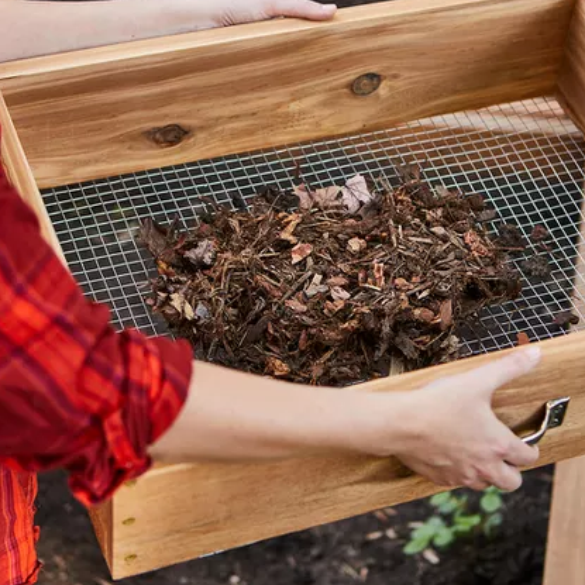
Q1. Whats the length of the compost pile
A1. 34 centimeters

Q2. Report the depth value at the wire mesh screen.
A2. 165 centimeters

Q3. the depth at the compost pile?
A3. 145 centimeters

